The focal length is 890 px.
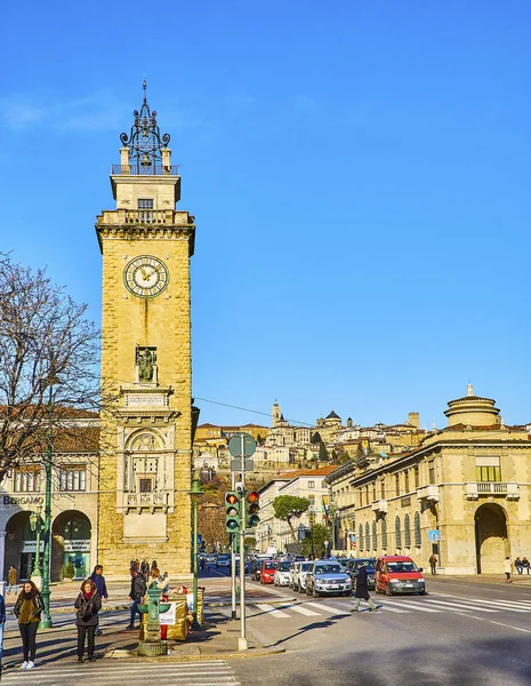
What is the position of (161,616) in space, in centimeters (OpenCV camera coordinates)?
(-237, 623, 2033)

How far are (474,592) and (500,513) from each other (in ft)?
90.0

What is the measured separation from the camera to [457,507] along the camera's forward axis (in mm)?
63844

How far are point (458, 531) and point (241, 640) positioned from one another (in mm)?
47849

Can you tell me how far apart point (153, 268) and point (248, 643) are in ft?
121

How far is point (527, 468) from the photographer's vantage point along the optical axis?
65.2m

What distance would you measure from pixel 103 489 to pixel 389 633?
32455mm

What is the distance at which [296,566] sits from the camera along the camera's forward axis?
1757 inches

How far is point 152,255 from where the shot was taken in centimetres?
5469

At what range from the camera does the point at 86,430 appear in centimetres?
3100

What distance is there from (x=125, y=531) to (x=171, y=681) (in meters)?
37.1

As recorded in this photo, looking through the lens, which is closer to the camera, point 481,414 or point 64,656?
point 64,656

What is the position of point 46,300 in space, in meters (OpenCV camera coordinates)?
(-6.28, -1.23, 25.55)

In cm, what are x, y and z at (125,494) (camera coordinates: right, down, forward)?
(-805, 867, 5116)

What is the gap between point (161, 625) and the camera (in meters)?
20.2

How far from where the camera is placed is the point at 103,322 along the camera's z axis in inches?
2104

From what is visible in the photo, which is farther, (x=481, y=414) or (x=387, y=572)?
(x=481, y=414)

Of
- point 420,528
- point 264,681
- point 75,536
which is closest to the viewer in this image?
point 264,681

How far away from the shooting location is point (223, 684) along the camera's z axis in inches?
551

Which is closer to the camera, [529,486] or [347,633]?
[347,633]

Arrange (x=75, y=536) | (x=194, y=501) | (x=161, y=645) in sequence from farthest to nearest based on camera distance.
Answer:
(x=75, y=536), (x=194, y=501), (x=161, y=645)

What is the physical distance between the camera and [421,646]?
717 inches

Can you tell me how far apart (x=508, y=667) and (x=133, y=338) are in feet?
134
